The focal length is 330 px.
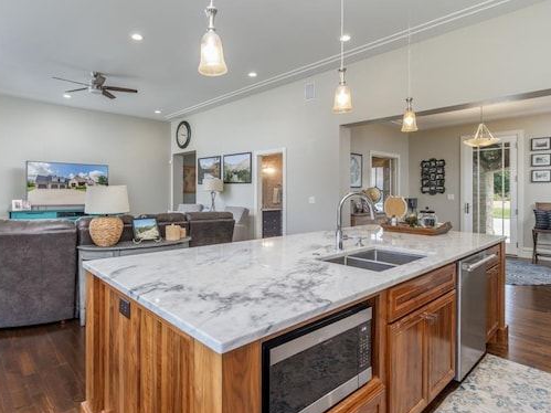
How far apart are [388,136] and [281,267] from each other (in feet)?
20.7

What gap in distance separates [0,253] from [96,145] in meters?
5.07

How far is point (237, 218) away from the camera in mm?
6187

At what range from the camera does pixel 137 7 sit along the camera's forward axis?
3.21 metres

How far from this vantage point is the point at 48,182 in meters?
6.30

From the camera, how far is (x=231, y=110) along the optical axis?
6745 mm

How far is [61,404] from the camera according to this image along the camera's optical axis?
6.23 feet

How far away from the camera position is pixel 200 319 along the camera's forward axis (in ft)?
3.17

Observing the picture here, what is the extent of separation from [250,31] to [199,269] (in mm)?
3254

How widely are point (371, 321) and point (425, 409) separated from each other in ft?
3.28

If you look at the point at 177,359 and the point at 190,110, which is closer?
the point at 177,359

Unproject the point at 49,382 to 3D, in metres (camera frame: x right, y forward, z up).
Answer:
(-1.51, 2.10, -1.17)

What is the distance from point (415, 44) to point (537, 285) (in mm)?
3530

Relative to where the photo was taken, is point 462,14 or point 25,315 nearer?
point 25,315

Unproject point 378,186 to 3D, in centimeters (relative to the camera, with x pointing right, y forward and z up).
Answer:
(223, 745, 46)

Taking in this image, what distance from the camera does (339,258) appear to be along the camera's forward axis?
2.15m

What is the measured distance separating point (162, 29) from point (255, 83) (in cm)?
221

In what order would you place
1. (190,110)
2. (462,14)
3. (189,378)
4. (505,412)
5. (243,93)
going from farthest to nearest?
(190,110), (243,93), (462,14), (505,412), (189,378)

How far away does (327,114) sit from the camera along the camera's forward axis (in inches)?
202

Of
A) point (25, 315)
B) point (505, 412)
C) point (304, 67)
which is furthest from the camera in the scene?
point (304, 67)

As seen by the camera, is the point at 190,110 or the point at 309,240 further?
the point at 190,110

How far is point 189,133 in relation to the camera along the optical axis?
7767mm

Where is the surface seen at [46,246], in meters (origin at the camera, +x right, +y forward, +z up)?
(-2.12, 2.90, -0.37)
